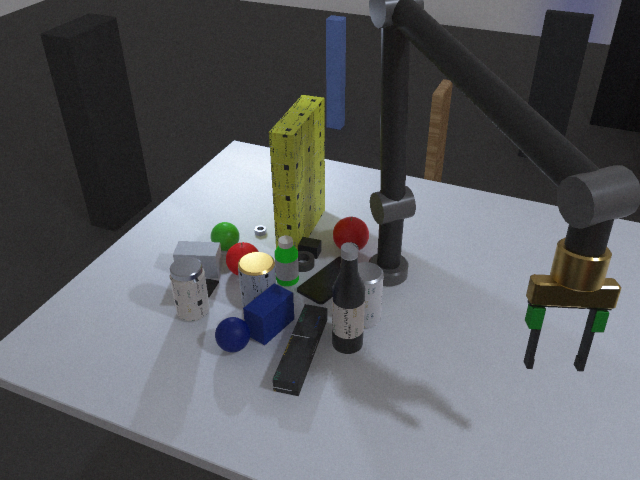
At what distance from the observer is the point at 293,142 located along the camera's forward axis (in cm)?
129.7

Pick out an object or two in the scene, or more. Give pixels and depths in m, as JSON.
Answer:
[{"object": "jar", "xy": [189, 288], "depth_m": 1.237}]

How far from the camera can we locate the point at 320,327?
4.049ft

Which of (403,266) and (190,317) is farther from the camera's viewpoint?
(403,266)

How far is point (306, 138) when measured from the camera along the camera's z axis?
1370mm

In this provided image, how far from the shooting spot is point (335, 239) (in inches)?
57.00

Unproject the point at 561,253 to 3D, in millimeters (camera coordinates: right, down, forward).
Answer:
(310, 17, 821)

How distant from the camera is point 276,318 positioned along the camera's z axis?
48.64 inches

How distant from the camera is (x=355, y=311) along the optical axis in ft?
3.791

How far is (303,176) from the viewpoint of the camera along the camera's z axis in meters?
1.399

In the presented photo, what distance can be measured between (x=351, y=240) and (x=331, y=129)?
8.307 feet

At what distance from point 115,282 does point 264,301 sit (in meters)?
0.378

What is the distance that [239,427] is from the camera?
1.082 m

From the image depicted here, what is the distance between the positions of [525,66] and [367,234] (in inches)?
146.60

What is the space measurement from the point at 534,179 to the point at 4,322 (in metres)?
2.607

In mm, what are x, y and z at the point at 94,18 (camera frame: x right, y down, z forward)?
(-942, -925, 2668)

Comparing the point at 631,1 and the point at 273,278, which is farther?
the point at 631,1

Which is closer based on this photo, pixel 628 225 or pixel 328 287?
pixel 328 287
